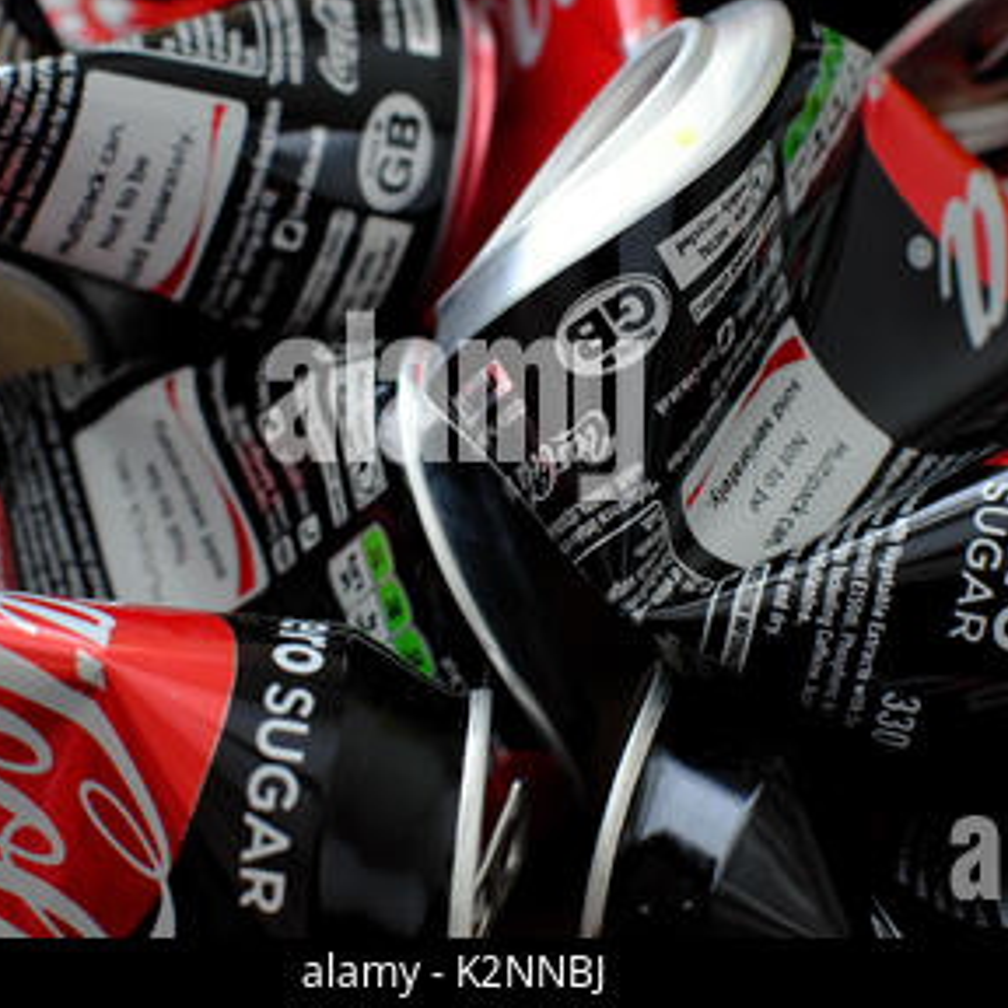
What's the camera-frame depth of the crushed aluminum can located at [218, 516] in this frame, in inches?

Estimated at 12.1 in.

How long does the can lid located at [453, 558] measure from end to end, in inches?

I make the can lid located at [453, 558] about 2.1 in.

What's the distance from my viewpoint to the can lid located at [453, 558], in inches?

Roughly 11.0 in from the viewpoint.

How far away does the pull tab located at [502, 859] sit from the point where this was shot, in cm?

Looks like 26.9 cm.

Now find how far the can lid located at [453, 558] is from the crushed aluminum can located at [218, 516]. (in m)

0.041 m

